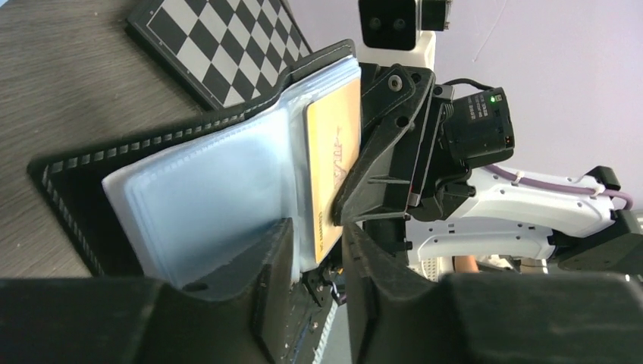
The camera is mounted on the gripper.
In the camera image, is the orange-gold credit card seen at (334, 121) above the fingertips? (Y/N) Y.
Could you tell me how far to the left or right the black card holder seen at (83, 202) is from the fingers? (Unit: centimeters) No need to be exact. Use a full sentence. The off-center distance of the black card holder seen at (83, 202) from the gripper centerline is 7 cm left.
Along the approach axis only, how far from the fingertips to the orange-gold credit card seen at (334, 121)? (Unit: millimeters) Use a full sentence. In the pointing direction, the distance still to close between the jaws and the orange-gold credit card seen at (334, 121) is 38 mm.
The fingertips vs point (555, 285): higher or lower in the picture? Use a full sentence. The fingertips are higher in the picture.
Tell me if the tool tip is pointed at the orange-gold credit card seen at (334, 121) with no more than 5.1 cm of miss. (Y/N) Y
